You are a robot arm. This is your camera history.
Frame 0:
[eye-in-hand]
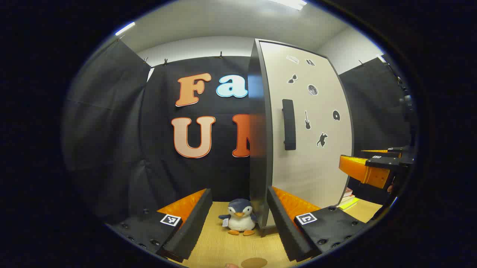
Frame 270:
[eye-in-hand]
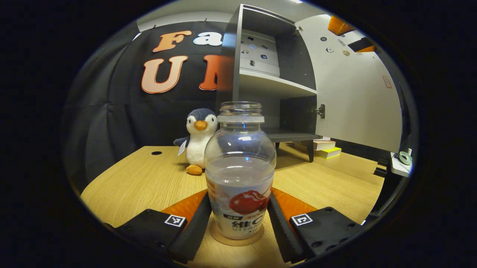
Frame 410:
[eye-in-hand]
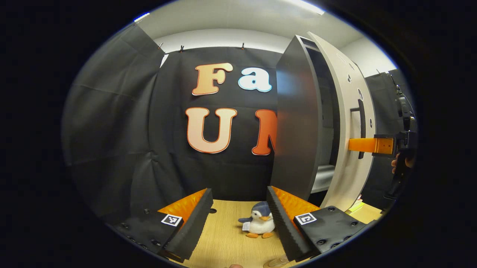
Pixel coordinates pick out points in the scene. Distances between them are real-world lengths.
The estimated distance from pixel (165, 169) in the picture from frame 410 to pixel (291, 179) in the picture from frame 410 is 74.4 cm.
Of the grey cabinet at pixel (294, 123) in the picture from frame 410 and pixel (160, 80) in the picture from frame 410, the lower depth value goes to the grey cabinet at pixel (294, 123) in the picture from frame 410.
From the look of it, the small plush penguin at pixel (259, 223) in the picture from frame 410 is 33.7 cm from the camera.
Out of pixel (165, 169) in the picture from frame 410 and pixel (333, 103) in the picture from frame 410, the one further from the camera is pixel (165, 169) in the picture from frame 410.
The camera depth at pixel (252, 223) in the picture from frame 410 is 35.0 cm.
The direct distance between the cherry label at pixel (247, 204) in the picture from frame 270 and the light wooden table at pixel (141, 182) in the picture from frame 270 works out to 32.0 cm.
